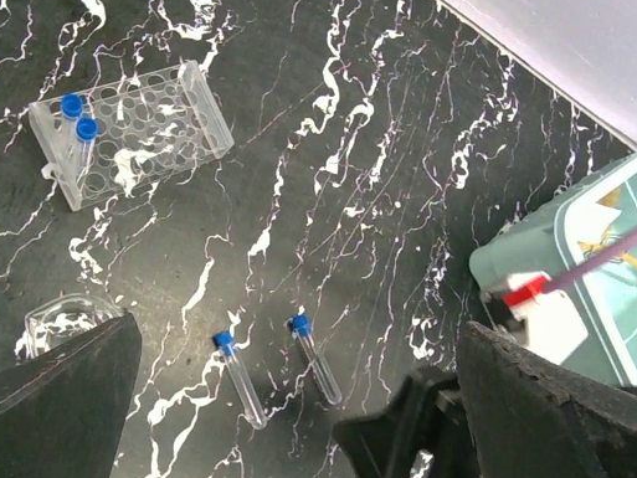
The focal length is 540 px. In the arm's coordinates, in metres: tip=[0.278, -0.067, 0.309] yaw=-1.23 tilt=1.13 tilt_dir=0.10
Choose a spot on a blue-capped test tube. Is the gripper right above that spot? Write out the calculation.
Blue-capped test tube: at (298, 323)
Where the gripper would land: (126, 359)
Offset right in the image ≈ 0.141 m
Offset up in the image ≈ 0.033 m
Image right, in the arm's axes = (cos(yaw), sin(yaw)) = (cos(-1.23), sin(-1.23)) = (0.334, -0.942)
Image up, in the arm's axes = (-sin(yaw), cos(yaw)) = (0.942, 0.334)
Move = offset right · image right + offset up · image up = 0.141 · (0.334, -0.942) + 0.033 · (0.942, 0.334) = (0.078, -0.122) m
New position = tip + move = (0.278, -0.067) + (0.078, -0.122) = (0.356, -0.189) m
Length of the move = √(0.078² + (-0.122)²) = 0.145 m
Lined up (within 0.02 m)? 0.145 ≥ 0.02, so no
